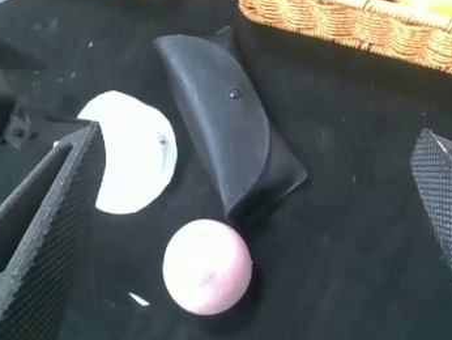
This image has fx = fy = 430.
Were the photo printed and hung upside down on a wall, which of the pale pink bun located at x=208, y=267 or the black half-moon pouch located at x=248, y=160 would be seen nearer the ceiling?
The pale pink bun.
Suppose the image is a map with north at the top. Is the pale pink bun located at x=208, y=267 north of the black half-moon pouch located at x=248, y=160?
No.
